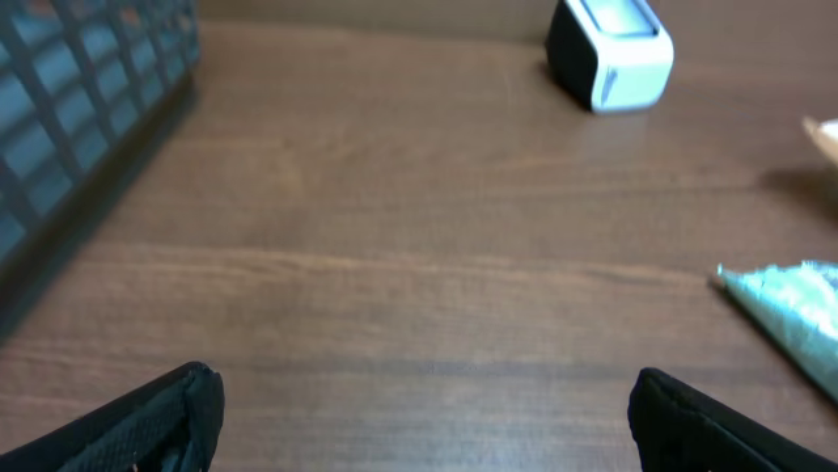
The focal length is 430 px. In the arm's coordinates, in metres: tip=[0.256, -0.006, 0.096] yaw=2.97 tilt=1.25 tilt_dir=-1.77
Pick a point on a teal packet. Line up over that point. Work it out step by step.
Teal packet: at (787, 295)
Where the gripper would land: below the picture
Error right in the picture: about 0.215 m
Error up in the picture: about 0.102 m
Picture right, in the arm's axes = (cos(yaw), sin(yaw)) = (cos(2.97), sin(2.97)) = (-0.985, 0.171)
Picture up, in the arm's axes = (-sin(yaw), cos(yaw)) = (-0.171, -0.985)
Move = error right * picture right + error up * picture up = 0.215 * (-0.985, 0.171) + 0.102 * (-0.171, -0.985) = (-0.229, -0.064) m
Target = tip + move = (0.256, -0.006) + (-0.229, -0.064) = (0.027, -0.070) m
Length of the move = sqrt((-0.229)^2 + (-0.064)^2) = 0.238 m
Lined up before the move (within 0.02 m)? 0.238 >= 0.02, so no
